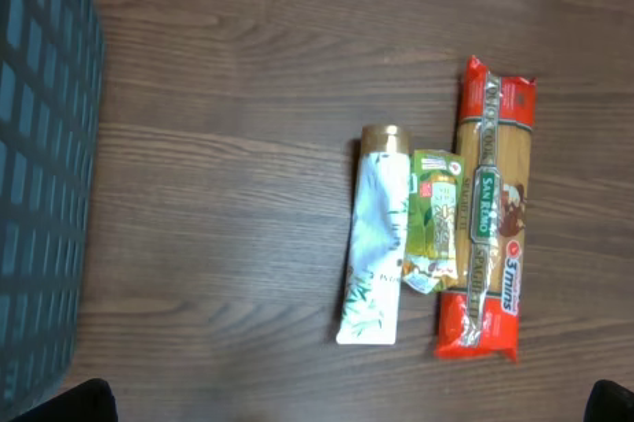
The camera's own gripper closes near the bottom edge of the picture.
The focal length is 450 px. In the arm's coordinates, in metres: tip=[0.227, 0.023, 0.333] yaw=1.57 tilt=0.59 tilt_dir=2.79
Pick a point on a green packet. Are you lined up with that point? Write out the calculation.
Green packet: at (430, 274)
Going straight down, the gripper lands at: (259, 314)
Error right in the image ≈ 0.158 m
Error up in the image ≈ 0.040 m
Image right, in the arm's axes = (cos(yaw), sin(yaw)) = (cos(1.57), sin(1.57)) = (0.001, 1.000)
Image up, in the arm's axes = (-sin(yaw), cos(yaw)) = (-1.000, 0.001)
Move = error right × image right + error up × image up = 0.158 × (0.001, 1.000) + 0.040 × (-1.000, 0.001) = (-0.040, 0.158) m
Target = tip + move = (0.227, 0.023) + (-0.040, 0.158) = (0.187, 0.181) m
Distance to move = √((-0.040)² + 0.158²) = 0.163 m
Lined up (within 0.02 m)? 0.163 ≥ 0.02, so no
